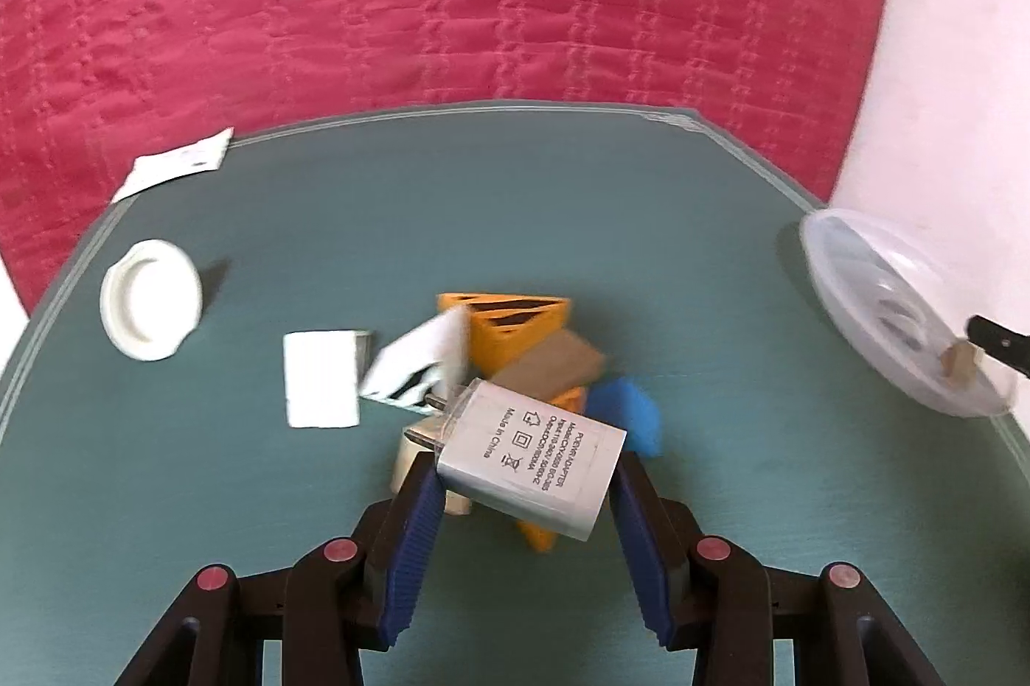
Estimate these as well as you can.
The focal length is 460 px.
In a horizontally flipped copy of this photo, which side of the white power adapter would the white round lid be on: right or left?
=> Right
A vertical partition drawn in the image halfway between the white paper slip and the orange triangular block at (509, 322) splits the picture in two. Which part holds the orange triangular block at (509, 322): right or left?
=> Right
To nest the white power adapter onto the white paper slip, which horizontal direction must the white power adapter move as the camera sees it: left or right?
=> Left
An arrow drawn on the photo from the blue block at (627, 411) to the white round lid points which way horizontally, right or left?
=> Left
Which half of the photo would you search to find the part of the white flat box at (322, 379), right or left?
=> Left
